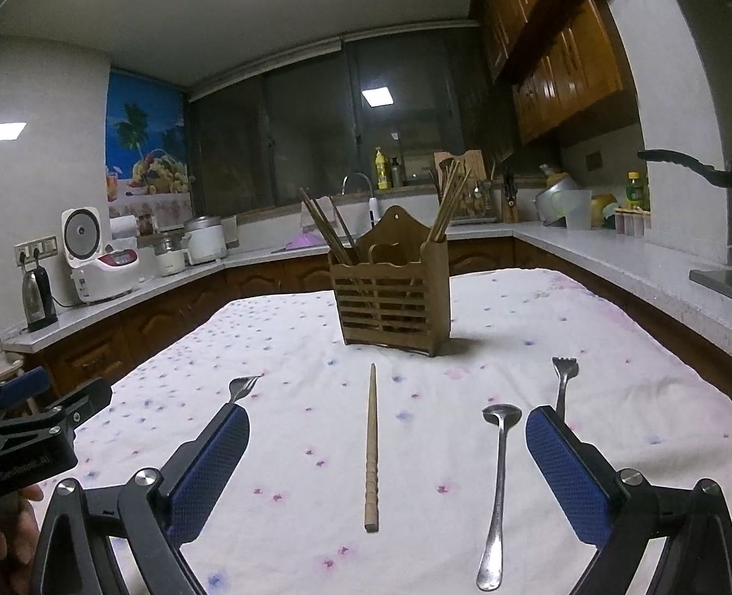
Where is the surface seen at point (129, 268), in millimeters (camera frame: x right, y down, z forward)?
(-980, -129, 1120)

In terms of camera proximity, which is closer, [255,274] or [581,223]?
[581,223]

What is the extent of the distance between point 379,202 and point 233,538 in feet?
6.29

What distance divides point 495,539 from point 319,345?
0.37 metres

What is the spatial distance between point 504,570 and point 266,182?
2.46 m

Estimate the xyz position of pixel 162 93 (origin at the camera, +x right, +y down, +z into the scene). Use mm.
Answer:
(-1564, -1550, 1819)

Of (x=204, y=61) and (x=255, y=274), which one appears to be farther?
(x=204, y=61)

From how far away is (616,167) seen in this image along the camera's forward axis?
111.8cm

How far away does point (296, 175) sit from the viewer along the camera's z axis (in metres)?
2.18

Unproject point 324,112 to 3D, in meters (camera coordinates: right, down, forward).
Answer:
(-0.300, -1.278, 2.042)

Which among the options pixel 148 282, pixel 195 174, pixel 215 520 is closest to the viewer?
pixel 215 520

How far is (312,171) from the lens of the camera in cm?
215.2

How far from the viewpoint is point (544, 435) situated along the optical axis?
8.6cm

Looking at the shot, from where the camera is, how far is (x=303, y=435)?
0.28 metres

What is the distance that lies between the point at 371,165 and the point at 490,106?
0.89m

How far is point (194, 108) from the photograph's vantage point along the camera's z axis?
2156mm

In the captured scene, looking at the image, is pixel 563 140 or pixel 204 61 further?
pixel 204 61

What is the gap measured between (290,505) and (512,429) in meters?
0.18

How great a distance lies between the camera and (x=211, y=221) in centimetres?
183.3

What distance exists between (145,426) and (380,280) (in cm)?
33.9

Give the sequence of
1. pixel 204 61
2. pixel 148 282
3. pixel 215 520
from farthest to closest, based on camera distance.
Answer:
pixel 204 61
pixel 148 282
pixel 215 520

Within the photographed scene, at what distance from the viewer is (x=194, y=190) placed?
2.30m

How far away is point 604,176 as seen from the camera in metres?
1.25
